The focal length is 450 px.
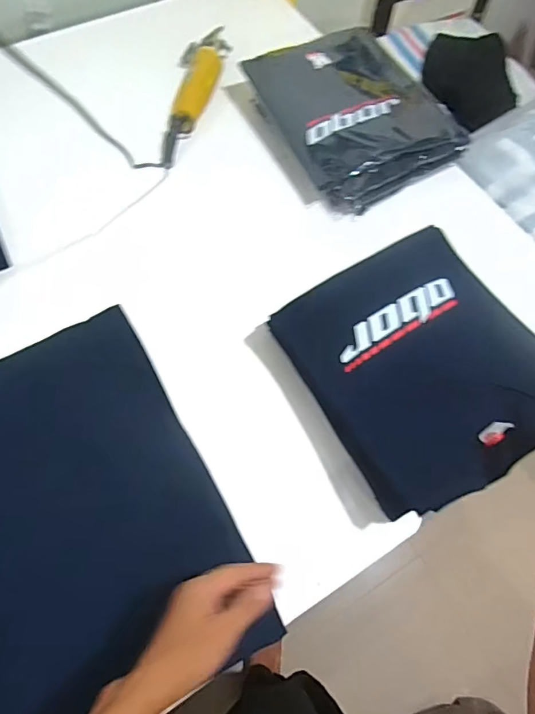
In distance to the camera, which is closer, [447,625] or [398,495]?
[398,495]

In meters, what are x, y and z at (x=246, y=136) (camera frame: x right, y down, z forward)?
(-0.041, -0.423, 0.863)

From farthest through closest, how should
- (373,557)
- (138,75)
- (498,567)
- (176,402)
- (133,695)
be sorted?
(498,567) > (138,75) > (176,402) > (373,557) > (133,695)

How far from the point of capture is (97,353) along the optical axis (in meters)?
0.688

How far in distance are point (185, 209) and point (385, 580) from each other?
1.236m

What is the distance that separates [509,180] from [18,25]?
1.167 meters

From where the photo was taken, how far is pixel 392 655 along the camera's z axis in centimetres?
133.9

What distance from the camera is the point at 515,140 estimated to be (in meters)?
0.872

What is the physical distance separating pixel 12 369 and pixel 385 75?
85.8 cm

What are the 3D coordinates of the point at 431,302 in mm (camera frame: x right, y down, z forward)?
(224, -75, 618)

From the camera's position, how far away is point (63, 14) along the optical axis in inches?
43.03

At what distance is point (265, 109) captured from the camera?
0.860 meters

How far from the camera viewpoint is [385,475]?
60.7cm

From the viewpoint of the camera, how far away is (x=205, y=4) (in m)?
1.083

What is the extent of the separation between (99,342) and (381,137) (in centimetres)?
59.3

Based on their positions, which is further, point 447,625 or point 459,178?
point 447,625

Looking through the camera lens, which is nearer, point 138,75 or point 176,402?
point 176,402

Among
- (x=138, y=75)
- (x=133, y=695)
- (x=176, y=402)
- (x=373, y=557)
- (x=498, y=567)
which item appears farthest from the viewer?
(x=498, y=567)

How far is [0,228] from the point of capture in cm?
76.2

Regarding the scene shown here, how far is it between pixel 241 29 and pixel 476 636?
1686 mm

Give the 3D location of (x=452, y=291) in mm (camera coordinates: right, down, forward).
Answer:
(259, -92, 630)

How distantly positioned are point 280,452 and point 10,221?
23.62 inches

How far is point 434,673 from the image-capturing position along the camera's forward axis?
1294mm
